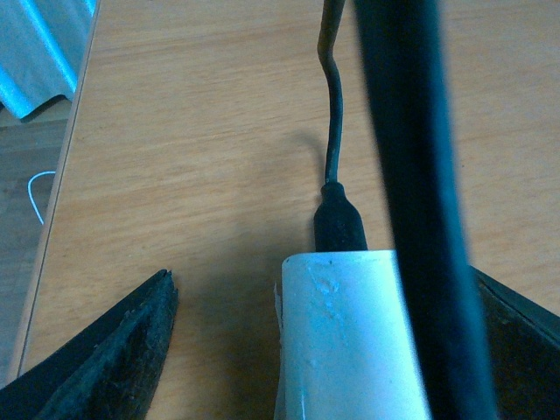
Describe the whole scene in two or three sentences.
A pale, rounded block with a dark cable coming out of its far end is between two dark gripper fingers above a wooden surface. A dark, blurry strip runs down the right side, close to the camera. Some blue material shows in the top left corner, beyond the edge of the wood.
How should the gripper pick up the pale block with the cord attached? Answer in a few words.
Grip its sides gently; don't pull the cord.
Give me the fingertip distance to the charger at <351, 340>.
2.4 centimetres.
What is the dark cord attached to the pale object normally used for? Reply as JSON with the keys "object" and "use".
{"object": "cable", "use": "carrying electrical power or data between devices"}
